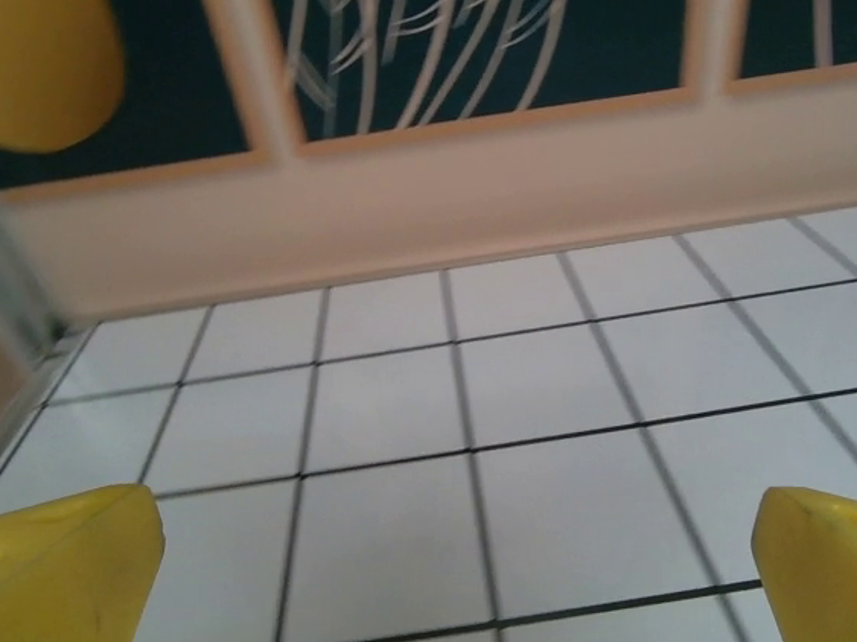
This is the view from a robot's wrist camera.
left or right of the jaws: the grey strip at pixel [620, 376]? Right.
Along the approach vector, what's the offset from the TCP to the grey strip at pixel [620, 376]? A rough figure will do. 10in.
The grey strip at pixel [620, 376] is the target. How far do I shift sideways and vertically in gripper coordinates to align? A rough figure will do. 4in right, 6in down.
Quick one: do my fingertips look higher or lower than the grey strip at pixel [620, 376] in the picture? Lower.
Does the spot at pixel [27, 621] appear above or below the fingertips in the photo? Below.
